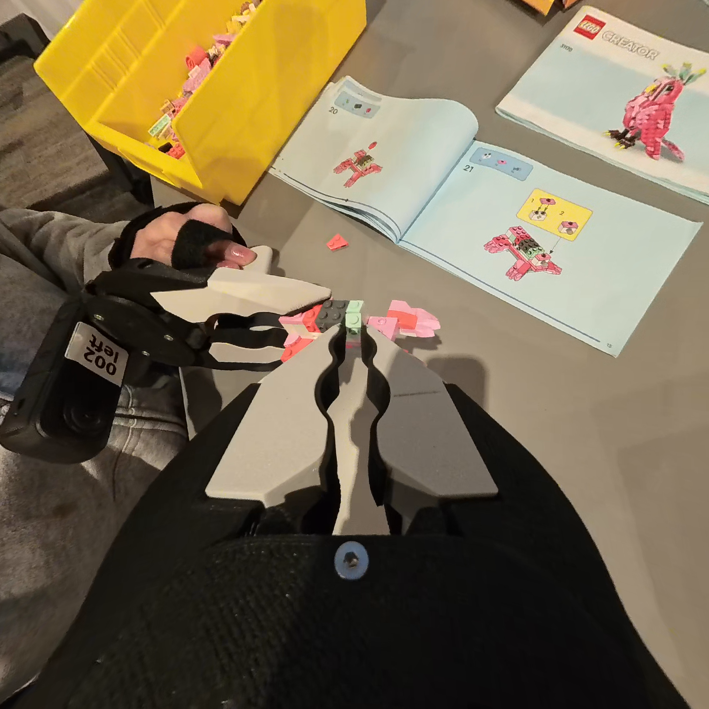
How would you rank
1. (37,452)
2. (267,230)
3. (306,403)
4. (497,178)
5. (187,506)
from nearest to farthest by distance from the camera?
(187,506) → (306,403) → (37,452) → (497,178) → (267,230)

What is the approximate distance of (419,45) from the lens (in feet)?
1.06

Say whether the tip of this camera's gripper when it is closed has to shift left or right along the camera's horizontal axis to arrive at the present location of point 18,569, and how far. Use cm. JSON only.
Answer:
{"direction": "left", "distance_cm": 20.9}

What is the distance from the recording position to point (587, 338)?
22.7 cm

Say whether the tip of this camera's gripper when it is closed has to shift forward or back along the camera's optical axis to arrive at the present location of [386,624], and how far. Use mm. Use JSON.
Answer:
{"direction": "back", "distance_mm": 110}

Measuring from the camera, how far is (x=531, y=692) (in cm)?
3.8

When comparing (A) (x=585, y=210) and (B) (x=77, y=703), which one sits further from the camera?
(A) (x=585, y=210)

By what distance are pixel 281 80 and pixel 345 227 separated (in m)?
0.15

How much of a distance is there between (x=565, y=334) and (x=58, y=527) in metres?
0.39

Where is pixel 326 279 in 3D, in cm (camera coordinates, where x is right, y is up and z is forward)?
(-2.7, 7.2, 28.6)

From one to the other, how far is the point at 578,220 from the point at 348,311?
9.01 inches

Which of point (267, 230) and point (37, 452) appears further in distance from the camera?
point (267, 230)

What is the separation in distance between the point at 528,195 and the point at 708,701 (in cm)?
35.5

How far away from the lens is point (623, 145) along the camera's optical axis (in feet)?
0.82

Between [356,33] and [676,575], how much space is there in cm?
55.9

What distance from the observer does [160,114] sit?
1.232 ft

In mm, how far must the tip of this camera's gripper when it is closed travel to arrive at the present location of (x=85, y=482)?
239

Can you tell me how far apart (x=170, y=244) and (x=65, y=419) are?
0.12 meters

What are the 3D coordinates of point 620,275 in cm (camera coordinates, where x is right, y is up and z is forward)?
(20.7, 6.1, 23.1)

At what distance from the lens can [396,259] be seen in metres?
0.28

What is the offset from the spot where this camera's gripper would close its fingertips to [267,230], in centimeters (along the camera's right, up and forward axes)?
(-9.1, 11.7, 16.0)

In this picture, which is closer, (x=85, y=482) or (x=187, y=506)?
(x=187, y=506)

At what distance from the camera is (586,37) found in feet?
0.90

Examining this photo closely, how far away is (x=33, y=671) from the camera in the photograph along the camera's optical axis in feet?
0.66

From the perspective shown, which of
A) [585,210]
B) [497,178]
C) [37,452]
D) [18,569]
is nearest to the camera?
[37,452]

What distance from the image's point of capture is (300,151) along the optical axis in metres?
0.33

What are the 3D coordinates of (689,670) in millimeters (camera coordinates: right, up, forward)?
(199, -188, 177)
